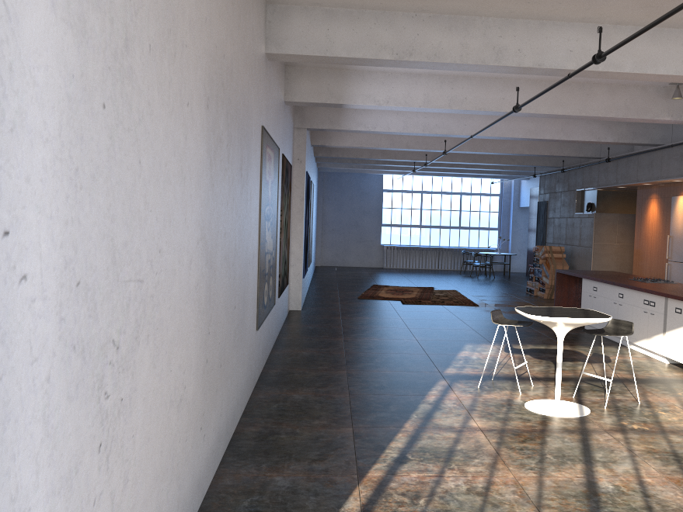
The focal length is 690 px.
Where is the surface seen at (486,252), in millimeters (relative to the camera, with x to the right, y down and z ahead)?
(5187, -126, 24424)

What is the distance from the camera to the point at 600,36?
6.14 meters

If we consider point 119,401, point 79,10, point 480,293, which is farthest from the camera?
point 480,293

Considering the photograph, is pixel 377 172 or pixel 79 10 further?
pixel 377 172

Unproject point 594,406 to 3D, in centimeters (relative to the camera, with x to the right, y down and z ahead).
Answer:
(250, 150, 666)

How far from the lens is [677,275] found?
12.5 meters

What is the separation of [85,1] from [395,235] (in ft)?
80.3

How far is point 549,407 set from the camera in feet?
21.6

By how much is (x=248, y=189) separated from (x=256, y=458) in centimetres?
232

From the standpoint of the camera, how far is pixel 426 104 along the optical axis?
1015 centimetres

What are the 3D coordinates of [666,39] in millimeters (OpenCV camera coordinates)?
(3515, -2355, 7263)

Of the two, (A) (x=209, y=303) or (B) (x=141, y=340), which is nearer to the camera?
(B) (x=141, y=340)

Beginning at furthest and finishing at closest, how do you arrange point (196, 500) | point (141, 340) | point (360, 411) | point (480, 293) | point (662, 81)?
1. point (480, 293)
2. point (662, 81)
3. point (360, 411)
4. point (196, 500)
5. point (141, 340)

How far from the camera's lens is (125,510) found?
104 inches

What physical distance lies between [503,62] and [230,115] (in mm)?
3577

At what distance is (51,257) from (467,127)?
11883 millimetres

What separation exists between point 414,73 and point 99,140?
27.8ft

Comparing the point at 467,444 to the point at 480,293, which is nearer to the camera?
the point at 467,444

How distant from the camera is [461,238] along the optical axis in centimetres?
2643

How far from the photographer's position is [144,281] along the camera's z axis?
110 inches

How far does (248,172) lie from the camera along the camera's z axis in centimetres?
608

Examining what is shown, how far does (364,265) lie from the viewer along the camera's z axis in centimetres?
2630

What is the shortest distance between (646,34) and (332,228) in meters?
19.3
